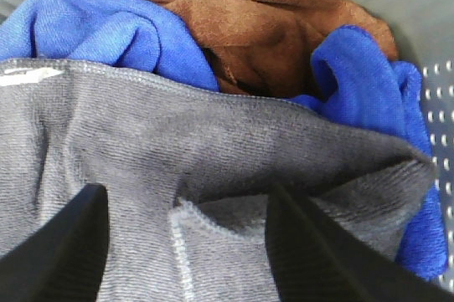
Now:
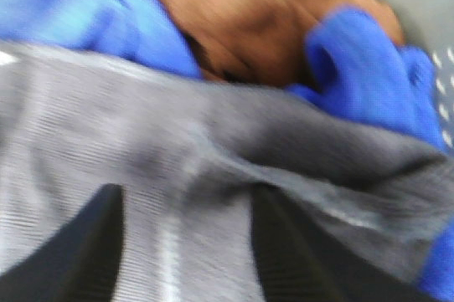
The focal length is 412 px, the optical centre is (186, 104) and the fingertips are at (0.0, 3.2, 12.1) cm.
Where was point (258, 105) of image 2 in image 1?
[267, 112]
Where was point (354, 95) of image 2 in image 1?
[351, 103]
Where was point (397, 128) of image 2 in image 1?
[387, 131]
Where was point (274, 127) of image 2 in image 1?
[280, 131]
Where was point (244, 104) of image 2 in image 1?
[256, 111]
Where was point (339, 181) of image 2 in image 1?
[331, 176]
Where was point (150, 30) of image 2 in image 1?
[176, 48]
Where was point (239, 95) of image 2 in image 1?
[252, 104]
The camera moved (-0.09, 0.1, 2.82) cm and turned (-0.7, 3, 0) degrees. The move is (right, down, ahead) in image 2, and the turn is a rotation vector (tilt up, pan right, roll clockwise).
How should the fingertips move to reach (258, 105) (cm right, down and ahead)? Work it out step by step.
In image 1: (267, 112)
Lens distortion: small
With the camera's turn undone = (267, 112) rotated by (0.7, -3, 0) degrees = (245, 107)
Parallax in x = 245 - 258 = -13 px
Pixels from centre = 245 - 186 = 59 px
Depth = (focal length * move right - pixels from centre * move ahead) / parallax = (412 * (-0.09) - 59 * 2.82) / (-13) = (-37.08 - 166.38) / (-13) = -203.46 / (-13) = 15.7 cm
Right of the camera = (x - centre x) * depth / focal length = (258 - 186) * 15.7 / 412 = 2.7 cm
Down from the camera = (y - centre y) * depth / focal length = (105 - 104) * 15.7 / 412 = 0.0 cm
From the fingertips = (right, down, depth) - fingertips = (2.7, 0.0, 15.7) - (0.0, 3.2, 12.1) = (2.7, -3.2, 3.6) cm
Is that point where the fingertips would close? no
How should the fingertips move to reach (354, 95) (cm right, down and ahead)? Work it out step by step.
In image 1: (351, 103)
Lens distortion: small
With the camera's turn undone = (351, 103) rotated by (0.7, -3, 0) degrees = (326, 98)
Parallax in x = 326 - 354 = -28 px
Pixels from centre = 326 - 186 = 140 px
Depth = (focal length * move right - pixels from centre * move ahead) / parallax = (412 * (-0.09) - 140 * 2.82) / (-28) = (-37.08 - 394.8) / (-28) = -431.88 / (-28) = 15.4 cm
Right of the camera = (x - centre x) * depth / focal length = (354 - 186) * 15.4 / 412 = 6.3 cm
Down from the camera = (y - centre y) * depth / focal length = (95 - 104) * 15.4 / 412 = -0.3 cm
From the fingertips = (right, down, depth) - fingertips = (6.3, -0.3, 15.4) - (0.0, 3.2, 12.1) = (6.3, -3.5, 3.3) cm
Is that point where the fingertips would close? no
